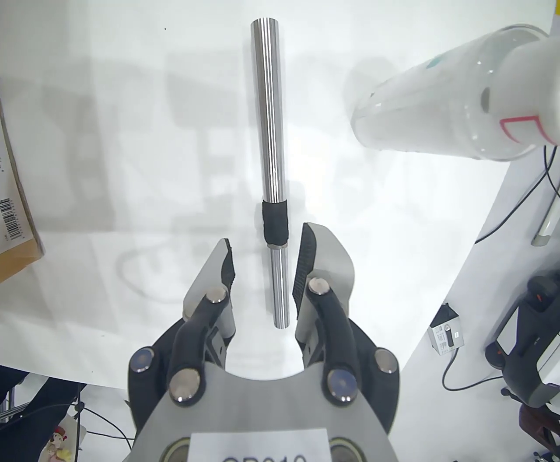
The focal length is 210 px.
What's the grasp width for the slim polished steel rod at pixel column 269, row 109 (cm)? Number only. 1.7
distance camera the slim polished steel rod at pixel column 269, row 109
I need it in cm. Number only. 13.4
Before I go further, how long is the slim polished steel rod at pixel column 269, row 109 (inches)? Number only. 9.4
